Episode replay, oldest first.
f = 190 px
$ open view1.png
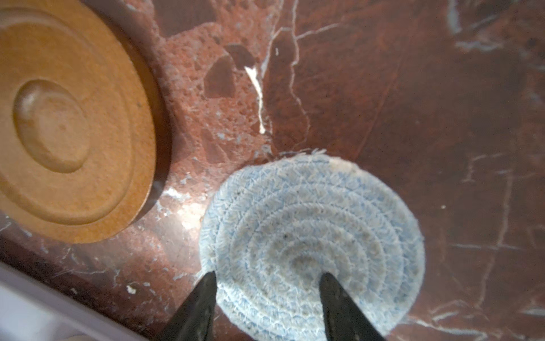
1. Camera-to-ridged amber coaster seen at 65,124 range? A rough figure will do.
9cm
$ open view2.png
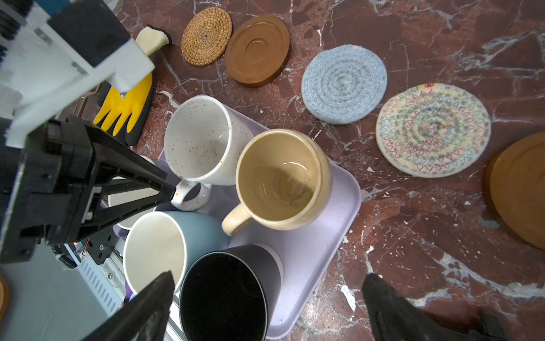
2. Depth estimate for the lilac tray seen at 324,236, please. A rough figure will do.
24cm
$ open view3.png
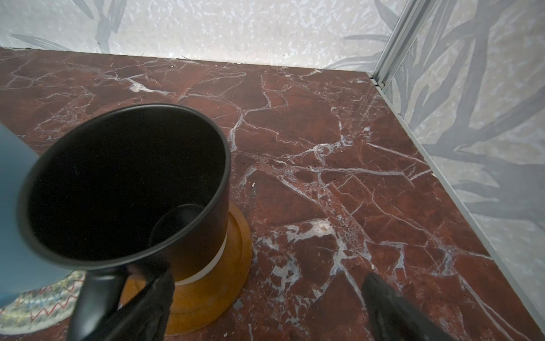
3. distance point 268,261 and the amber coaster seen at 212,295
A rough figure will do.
5cm
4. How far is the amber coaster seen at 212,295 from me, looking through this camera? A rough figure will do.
15cm
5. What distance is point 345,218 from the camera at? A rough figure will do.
21cm
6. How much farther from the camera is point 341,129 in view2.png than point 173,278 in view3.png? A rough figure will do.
16cm
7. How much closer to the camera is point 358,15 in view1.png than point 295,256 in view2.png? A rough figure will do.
18cm
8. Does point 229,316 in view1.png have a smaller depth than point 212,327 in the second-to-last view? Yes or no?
yes
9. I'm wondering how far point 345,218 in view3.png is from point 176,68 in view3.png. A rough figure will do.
37cm
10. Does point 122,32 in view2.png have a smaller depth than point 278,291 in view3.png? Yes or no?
yes
